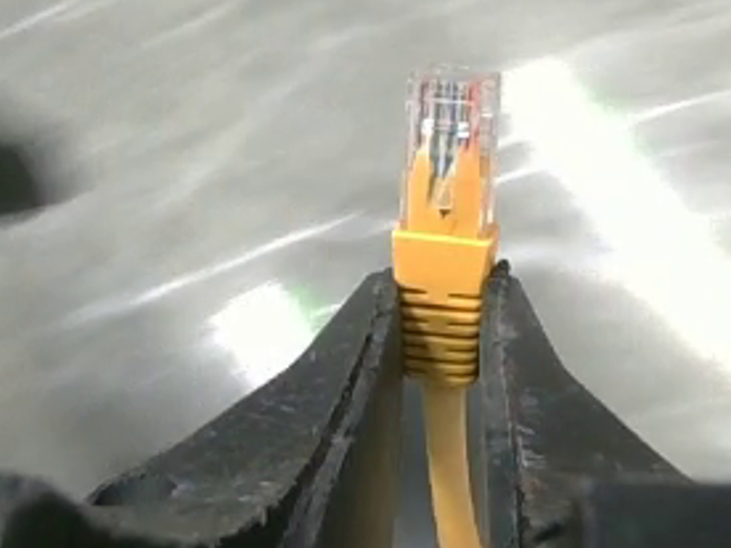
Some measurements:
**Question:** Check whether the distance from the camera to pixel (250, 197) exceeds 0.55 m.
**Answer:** No

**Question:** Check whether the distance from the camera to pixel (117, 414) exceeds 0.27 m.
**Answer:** Yes

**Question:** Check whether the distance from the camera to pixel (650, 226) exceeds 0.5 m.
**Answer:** No

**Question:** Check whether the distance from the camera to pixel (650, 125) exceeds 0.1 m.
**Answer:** Yes

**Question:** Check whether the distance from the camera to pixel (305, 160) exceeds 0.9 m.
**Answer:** No

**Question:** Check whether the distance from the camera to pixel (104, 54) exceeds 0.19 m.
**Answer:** Yes

